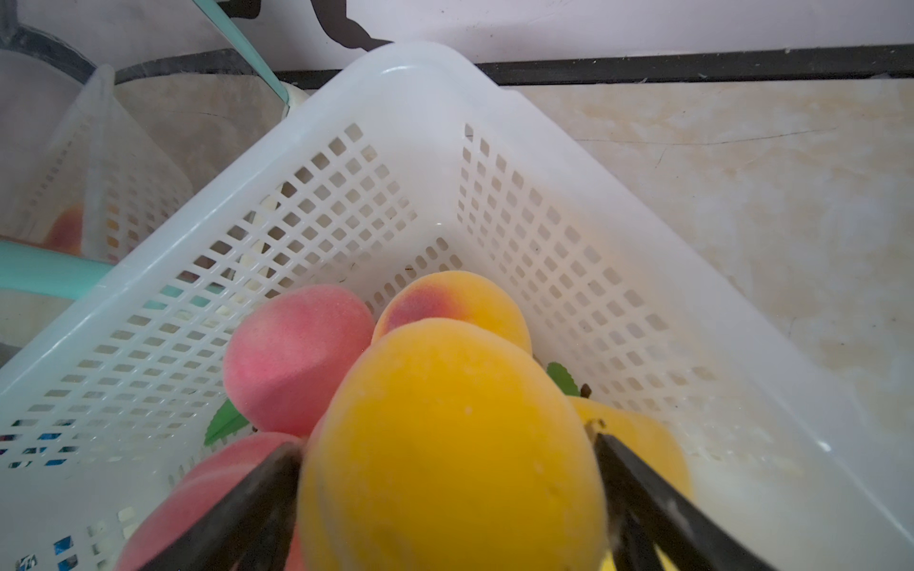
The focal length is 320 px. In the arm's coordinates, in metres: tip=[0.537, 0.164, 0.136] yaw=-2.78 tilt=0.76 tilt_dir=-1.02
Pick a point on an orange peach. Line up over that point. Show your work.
Orange peach: at (461, 296)
Spot straight below the gripper: (481, 415)
Error right in the image ≈ -0.002 m
Error up in the image ≈ 0.056 m
Image right, in the arm's axes = (cos(yaw), sin(yaw)) = (cos(-2.78), sin(-2.78)) = (-0.935, -0.354)
Image up, in the arm's axes = (-sin(yaw), cos(yaw)) = (0.354, -0.935)
Move = error right · image right + error up · image up = -0.002 · (-0.935, -0.354) + 0.056 · (0.354, -0.935) = (0.022, -0.052) m
Goal = tip + move = (0.537, 0.164) + (0.022, -0.052) = (0.559, 0.112) m
Length of the move = √(0.022² + (-0.052)²) = 0.056 m
Lined up to begin with (within 0.02 m)? 0.056 ≥ 0.02, so no
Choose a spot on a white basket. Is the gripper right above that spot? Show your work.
White basket: at (417, 173)
Spot straight below the gripper: (481, 415)
Error right in the image ≈ -0.030 m
Error up in the image ≈ 0.129 m
Image right, in the arm's axes = (cos(yaw), sin(yaw)) = (cos(-2.78), sin(-2.78)) = (-0.935, -0.354)
Image up, in the arm's axes = (-sin(yaw), cos(yaw)) = (0.354, -0.935)
Move = error right · image right + error up · image up = -0.030 · (-0.935, -0.354) + 0.129 · (0.354, -0.935) = (0.074, -0.110) m
Goal = tip + move = (0.537, 0.164) + (0.074, -0.110) = (0.611, 0.054) m
Length of the move = √(0.074² + (-0.110)²) = 0.133 m
Lined up (within 0.02 m)? 0.133 ≥ 0.02, so no
